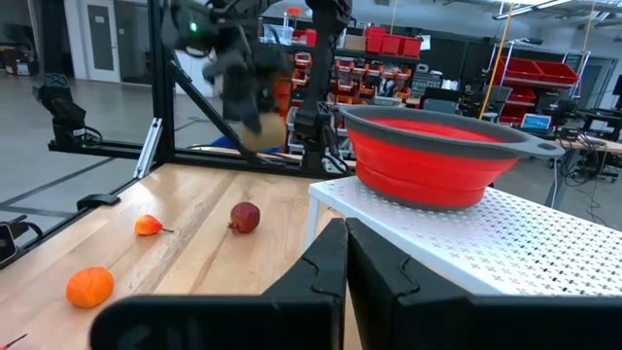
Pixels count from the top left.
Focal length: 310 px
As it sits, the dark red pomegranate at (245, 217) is 40 mm tall.
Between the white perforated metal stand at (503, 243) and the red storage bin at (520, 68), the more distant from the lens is the red storage bin.
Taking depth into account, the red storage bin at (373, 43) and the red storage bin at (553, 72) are 3785 mm apart.
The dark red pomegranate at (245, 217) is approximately 45 mm in width.
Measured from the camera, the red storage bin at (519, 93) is 4473 mm away.
